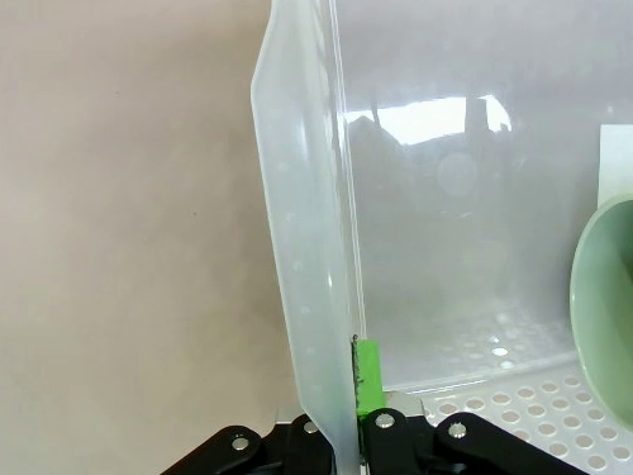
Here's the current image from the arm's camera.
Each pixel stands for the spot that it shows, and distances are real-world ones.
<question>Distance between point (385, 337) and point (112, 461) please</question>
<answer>16.3 cm</answer>
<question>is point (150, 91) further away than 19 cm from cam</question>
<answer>no</answer>
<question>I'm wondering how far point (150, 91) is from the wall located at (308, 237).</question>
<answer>10.2 cm</answer>
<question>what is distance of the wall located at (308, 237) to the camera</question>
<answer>8.5 cm</answer>
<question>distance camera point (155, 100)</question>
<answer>15.2 cm</answer>
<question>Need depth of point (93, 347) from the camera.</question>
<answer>18.7 cm</answer>
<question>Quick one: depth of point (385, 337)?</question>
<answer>18.7 cm</answer>
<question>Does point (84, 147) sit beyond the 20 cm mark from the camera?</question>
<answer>no</answer>
